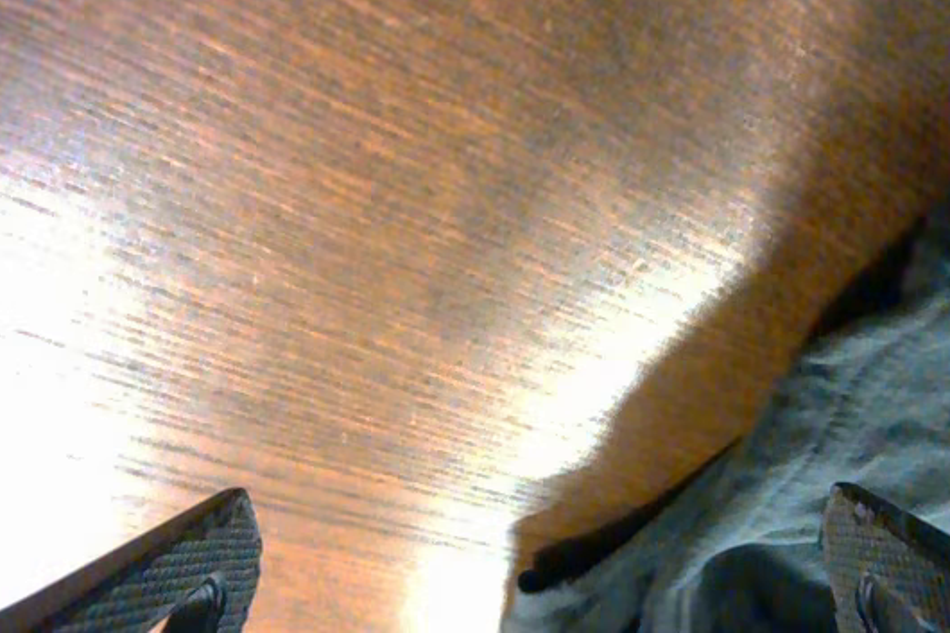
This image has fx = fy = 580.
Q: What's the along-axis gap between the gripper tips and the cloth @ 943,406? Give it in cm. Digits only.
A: 2.2
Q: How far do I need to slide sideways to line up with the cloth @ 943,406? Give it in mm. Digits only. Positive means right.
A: +78
